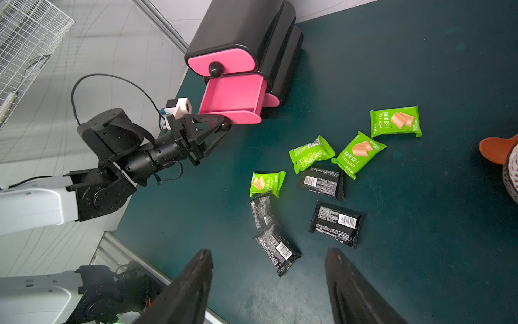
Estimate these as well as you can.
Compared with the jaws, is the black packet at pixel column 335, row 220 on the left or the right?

Should be right.

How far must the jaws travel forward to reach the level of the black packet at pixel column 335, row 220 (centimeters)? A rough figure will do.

Something like 17 centimetres.

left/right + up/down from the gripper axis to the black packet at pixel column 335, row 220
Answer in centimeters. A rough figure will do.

Shift 12 centimetres right and 14 centimetres down.

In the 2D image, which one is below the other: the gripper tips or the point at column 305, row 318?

In the 2D image, the point at column 305, row 318 is below the gripper tips.

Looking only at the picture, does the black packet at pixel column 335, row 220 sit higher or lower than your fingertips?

In the picture, the black packet at pixel column 335, row 220 appears higher than the fingertips.

